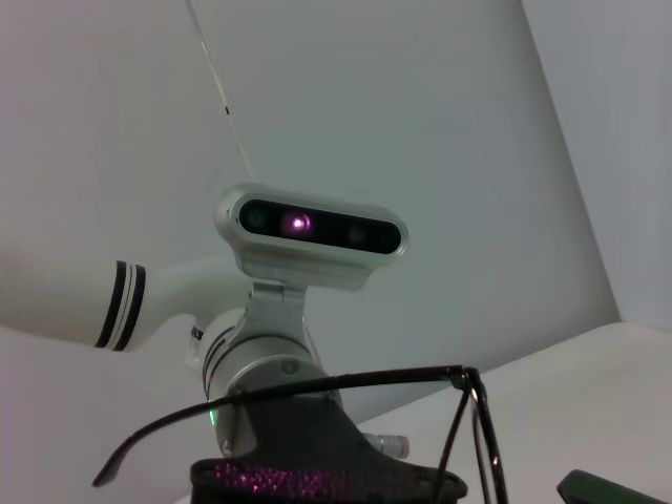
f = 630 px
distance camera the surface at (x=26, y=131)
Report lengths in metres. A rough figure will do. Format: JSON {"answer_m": 0.61}
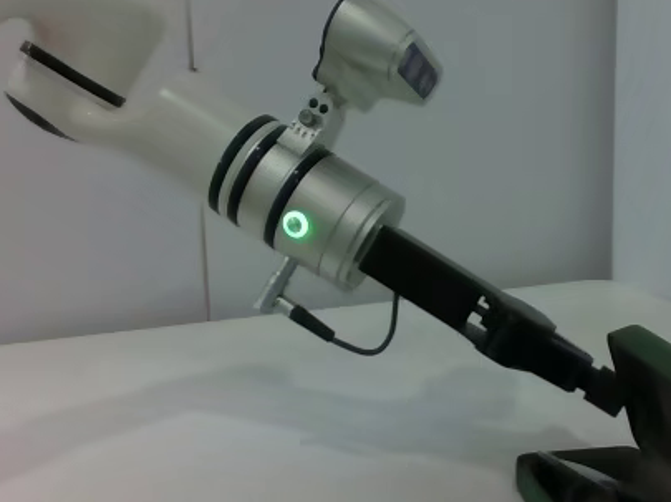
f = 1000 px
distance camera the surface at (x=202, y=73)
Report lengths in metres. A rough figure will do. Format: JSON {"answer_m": 0.75}
